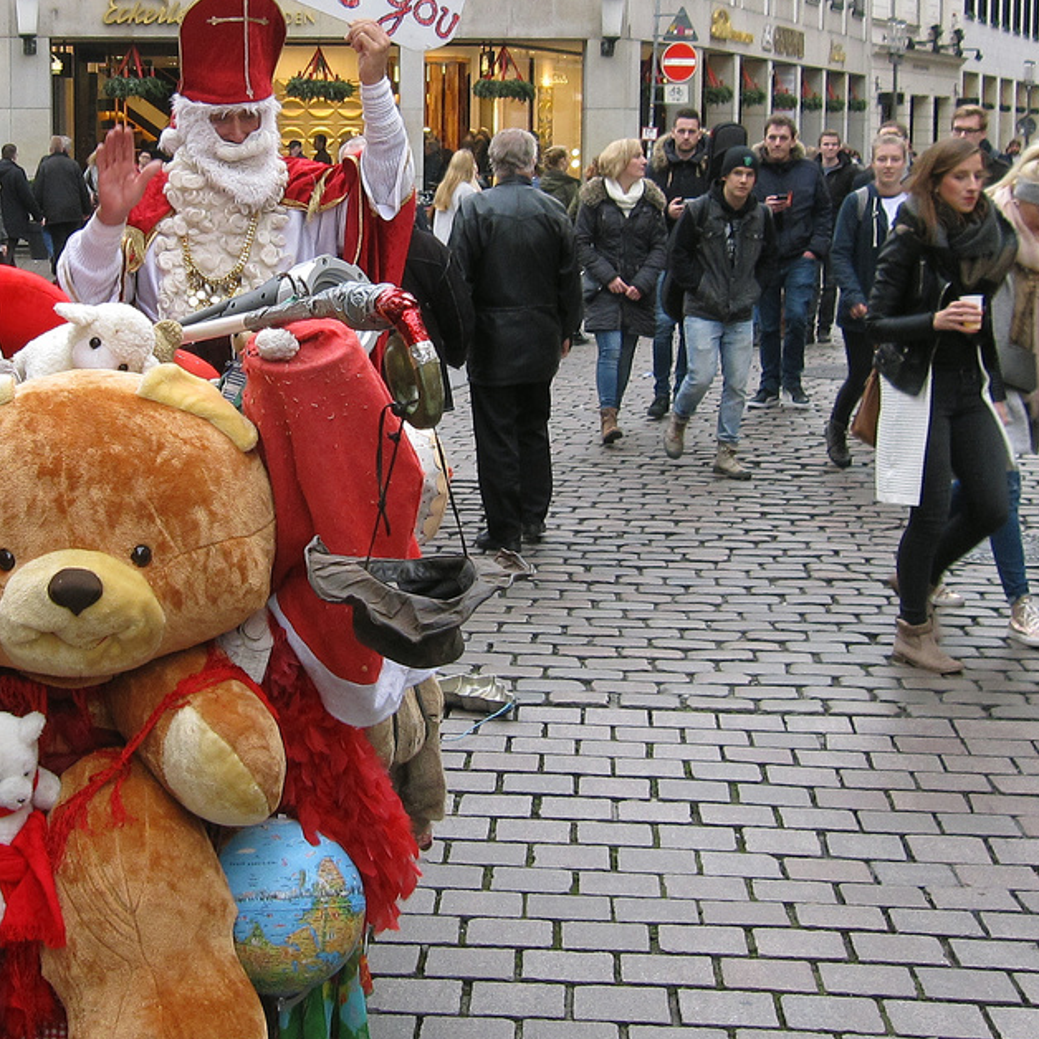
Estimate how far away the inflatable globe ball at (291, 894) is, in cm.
286.5
